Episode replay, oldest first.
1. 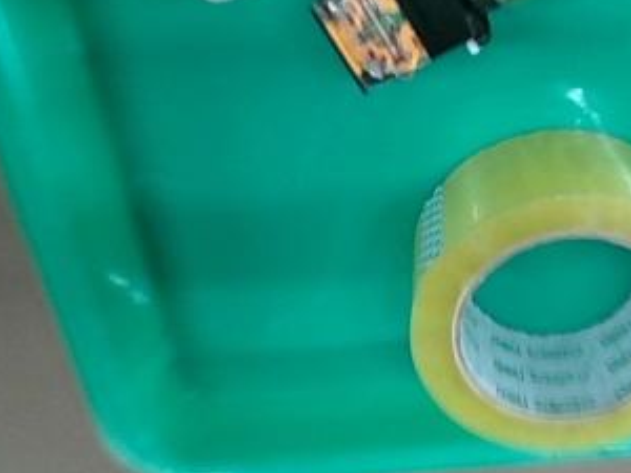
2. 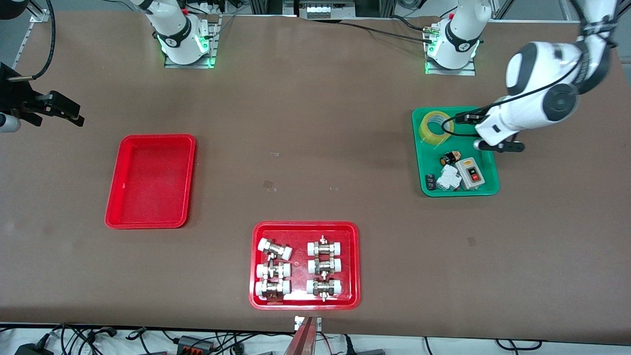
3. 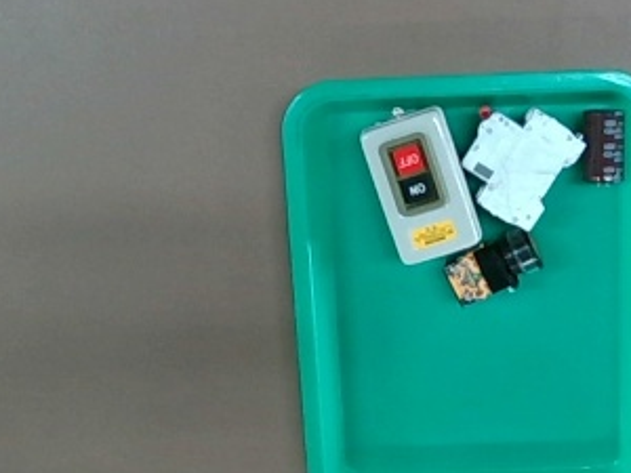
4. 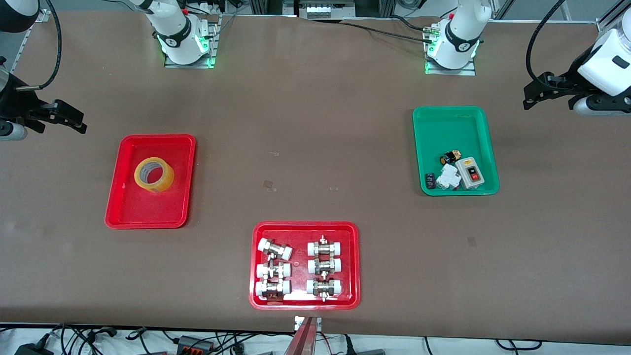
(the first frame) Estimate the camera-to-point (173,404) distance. 35.8 cm
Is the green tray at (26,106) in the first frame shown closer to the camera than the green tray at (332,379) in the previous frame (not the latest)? yes
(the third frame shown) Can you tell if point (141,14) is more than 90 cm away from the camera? no
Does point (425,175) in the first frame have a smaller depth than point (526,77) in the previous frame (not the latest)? yes
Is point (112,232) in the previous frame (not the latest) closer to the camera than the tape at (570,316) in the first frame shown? no
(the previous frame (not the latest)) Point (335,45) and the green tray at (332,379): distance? 25.0 cm
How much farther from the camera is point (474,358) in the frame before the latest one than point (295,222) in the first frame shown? 30.1 cm
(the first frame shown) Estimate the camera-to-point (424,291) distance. 26.3 cm
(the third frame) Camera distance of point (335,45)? 58.6 cm
